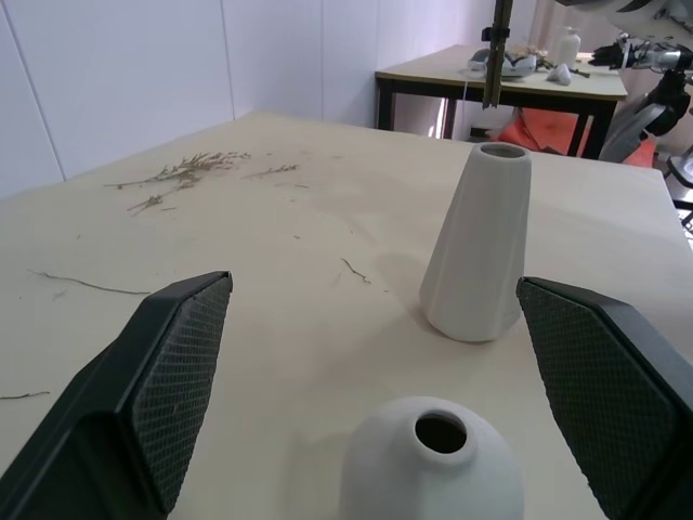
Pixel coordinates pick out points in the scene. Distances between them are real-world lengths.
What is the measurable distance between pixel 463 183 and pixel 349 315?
0.141 meters

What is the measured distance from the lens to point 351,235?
47.2 cm

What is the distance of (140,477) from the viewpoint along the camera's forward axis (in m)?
0.062

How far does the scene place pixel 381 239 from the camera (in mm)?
462

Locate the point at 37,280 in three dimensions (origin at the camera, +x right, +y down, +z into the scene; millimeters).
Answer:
(-283, 16, 392)

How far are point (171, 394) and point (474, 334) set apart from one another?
0.275 meters

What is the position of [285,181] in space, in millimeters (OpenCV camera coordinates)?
(-83, -115, 608)

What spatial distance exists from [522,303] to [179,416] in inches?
3.24

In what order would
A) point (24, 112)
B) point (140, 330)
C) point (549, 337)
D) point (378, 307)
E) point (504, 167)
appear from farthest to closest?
point (24, 112) > point (378, 307) > point (504, 167) > point (549, 337) > point (140, 330)

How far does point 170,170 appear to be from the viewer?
64.4 cm

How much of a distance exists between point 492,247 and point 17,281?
0.416 m

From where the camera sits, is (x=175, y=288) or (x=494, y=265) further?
(x=494, y=265)

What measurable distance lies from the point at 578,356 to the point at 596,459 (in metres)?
0.018

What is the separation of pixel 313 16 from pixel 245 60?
25.7 cm

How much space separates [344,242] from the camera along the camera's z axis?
0.460 m

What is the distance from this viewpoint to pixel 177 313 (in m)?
0.073

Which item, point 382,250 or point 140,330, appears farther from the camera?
point 382,250

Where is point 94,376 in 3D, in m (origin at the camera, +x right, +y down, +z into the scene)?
(-0.036, 0.017, 0.062)

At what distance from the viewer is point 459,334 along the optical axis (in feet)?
1.043

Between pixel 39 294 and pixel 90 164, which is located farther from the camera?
pixel 90 164

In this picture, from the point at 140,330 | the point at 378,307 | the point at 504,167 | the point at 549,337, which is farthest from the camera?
the point at 378,307

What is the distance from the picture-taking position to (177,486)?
0.072 metres

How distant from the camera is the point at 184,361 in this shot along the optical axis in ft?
0.242
